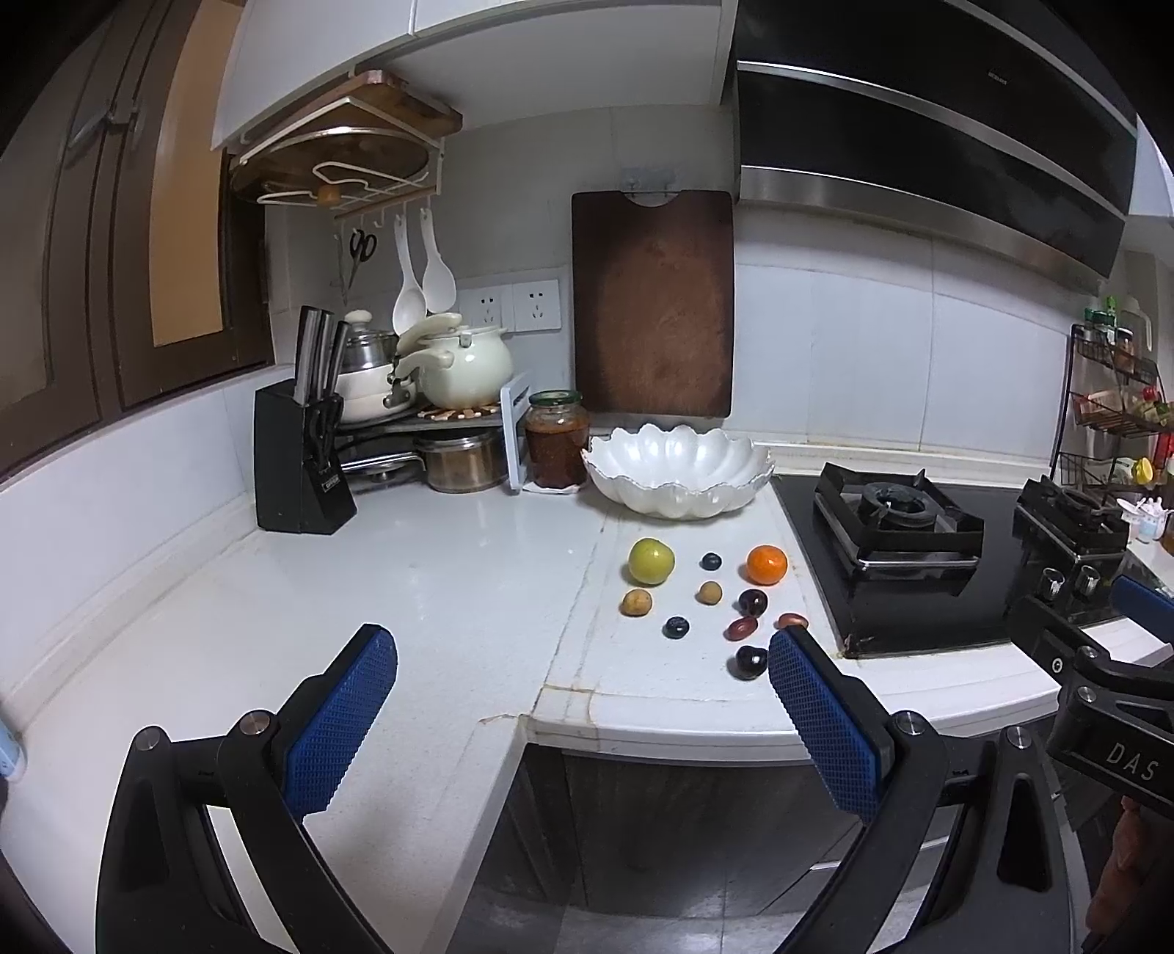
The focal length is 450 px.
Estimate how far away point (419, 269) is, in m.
0.66
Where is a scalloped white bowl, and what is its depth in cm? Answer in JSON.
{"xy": [719, 472], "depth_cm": 71.3}
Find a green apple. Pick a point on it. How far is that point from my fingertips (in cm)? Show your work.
Where the fingertips would meet: at (580, 615), depth ≈ 13.1 cm
Green apple: at (650, 561), depth ≈ 44.4 cm
Ahead = object depth − fingertip depth = 44.4 − 13.1 = 31.3 cm
Right of the fingertips ≈ 6.9 cm
Down from the fingertips ≈ 2.8 cm
Distance = √(ahead² + right² + down²) = √(31.3² + 6.9² + 2.8²) = 32.2 cm
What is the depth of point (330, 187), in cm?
46.9
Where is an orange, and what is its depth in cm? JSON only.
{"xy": [768, 561], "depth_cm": 43.6}
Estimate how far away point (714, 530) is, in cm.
56.4
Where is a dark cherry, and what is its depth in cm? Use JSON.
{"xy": [752, 601], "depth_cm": 39.5}
